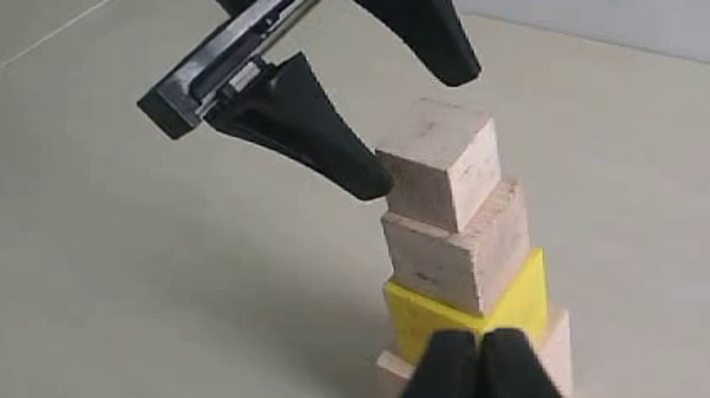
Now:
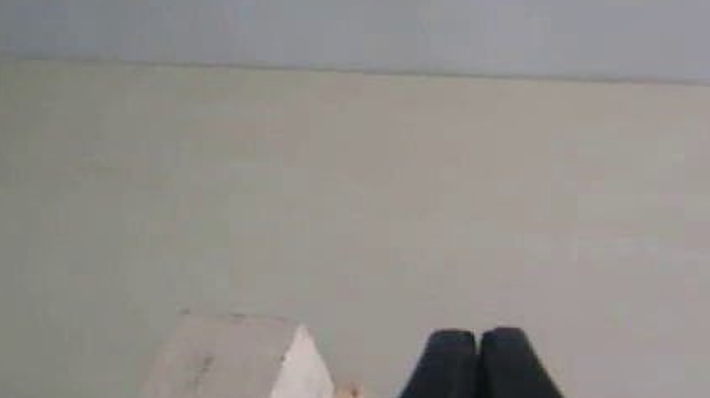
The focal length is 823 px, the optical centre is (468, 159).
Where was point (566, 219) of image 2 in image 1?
[703, 180]
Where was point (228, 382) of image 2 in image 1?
[442, 137]
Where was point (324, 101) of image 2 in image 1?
[526, 52]
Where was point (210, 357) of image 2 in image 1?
[434, 123]
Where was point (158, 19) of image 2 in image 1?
out of view
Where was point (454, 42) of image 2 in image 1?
[645, 23]
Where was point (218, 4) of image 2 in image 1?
out of view
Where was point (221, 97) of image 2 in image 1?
hidden
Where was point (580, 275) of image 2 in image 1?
[702, 222]
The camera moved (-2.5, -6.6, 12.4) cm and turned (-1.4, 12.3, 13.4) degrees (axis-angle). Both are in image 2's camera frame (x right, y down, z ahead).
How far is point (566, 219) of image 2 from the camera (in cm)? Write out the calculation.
Match in image 1: (703, 180)
Lens distortion: small
With the camera's turn undone = (703, 180) rotated by (1.4, -12.3, -13.4) degrees = (518, 127)
Disparity in y = 127 − 219 = -92 px
Pixels from centre = 127 − 159 = -32 px
Depth = (focal length × move down − pixels from centre × move ahead) / disparity = (823 × (-6.6) − (-32) × 12.4) / (-92) = (-5431.8 − (-396.8)) / (-92) = -5035 / (-92) = 54.7 cm
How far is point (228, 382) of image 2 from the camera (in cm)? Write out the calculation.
Match in image 1: (442, 137)
Lens distortion: small
With the camera's turn undone = (442, 137) rotated by (1.4, -12.3, -13.4) degrees = (256, 144)
Disparity in y = 144 − 382 = -238 px
Pixels from centre = 144 − 159 = -15 px
Depth = (focal length × move down − pixels from centre × move ahead) / disparity = (823 × (-6.6) − (-15) × 12.4) / (-238) = (-5431.8 − (-186)) / (-238) = -5245.8 / (-238) = 22.0 cm
